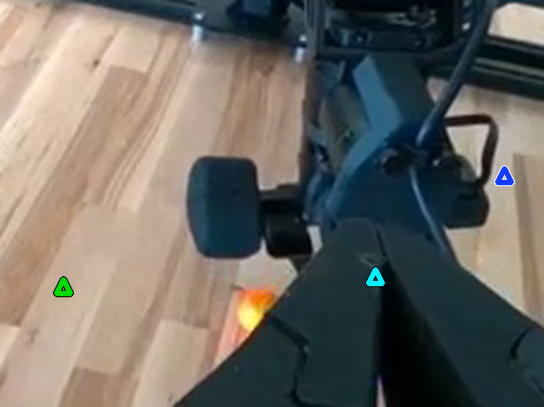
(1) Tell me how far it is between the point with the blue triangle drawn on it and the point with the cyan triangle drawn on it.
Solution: about 63.9 cm
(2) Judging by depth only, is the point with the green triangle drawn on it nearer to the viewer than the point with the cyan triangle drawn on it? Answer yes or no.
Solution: no
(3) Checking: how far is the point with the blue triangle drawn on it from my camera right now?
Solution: about 69.3 cm
